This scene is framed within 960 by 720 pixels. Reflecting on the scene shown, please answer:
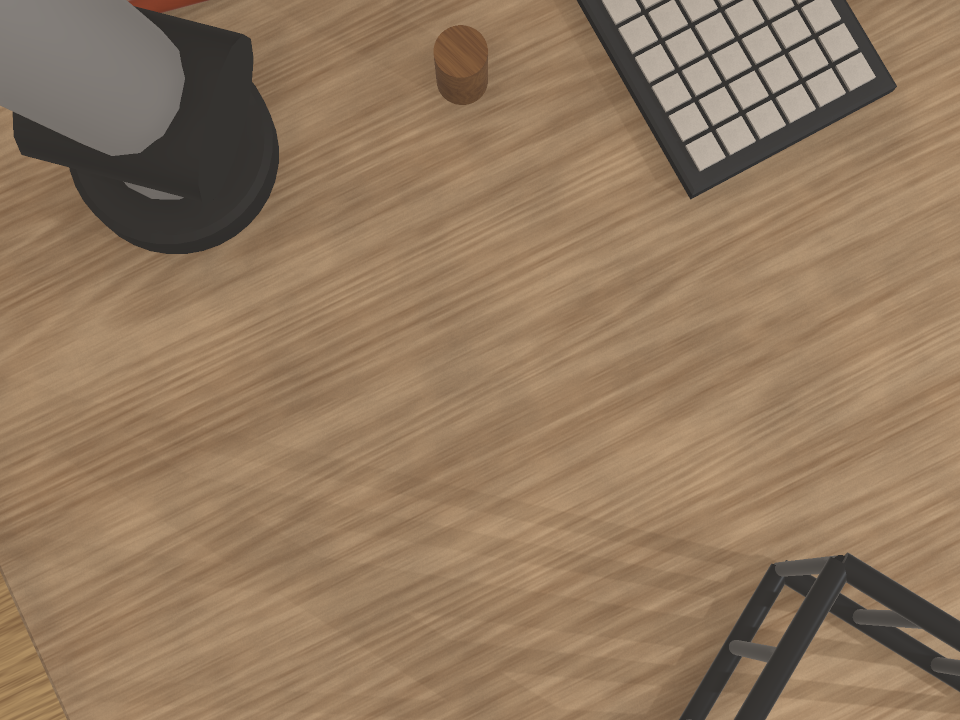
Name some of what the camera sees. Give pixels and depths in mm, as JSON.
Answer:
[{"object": "cylinder", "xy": [461, 64], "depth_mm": 901}]

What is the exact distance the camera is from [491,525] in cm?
91.8

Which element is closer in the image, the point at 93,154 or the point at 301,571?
the point at 93,154

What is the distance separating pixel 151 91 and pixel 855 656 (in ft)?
1.55

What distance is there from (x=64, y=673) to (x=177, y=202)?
260mm

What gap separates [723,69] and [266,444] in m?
0.33

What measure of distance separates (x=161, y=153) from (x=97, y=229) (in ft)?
0.52

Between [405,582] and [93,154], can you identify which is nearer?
[93,154]

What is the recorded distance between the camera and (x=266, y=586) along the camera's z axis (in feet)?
3.00

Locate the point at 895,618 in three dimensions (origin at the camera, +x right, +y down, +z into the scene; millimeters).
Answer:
(197, 122, 802)

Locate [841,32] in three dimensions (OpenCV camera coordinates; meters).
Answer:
(0.200, -0.181, 0.937)

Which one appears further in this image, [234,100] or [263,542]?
[263,542]

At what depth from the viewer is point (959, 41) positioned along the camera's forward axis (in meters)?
0.95

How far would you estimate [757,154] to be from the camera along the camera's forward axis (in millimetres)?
931

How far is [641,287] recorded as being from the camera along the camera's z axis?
935 mm

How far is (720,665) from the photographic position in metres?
0.89

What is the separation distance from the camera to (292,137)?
37.33 inches

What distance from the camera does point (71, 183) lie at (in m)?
0.94
